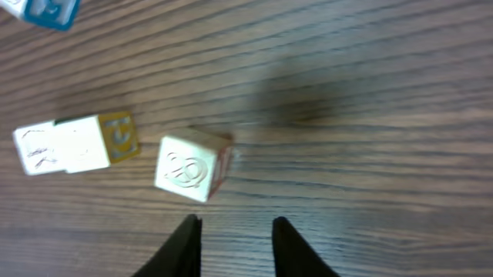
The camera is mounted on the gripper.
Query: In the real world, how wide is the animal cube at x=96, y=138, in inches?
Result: about 1.2 inches
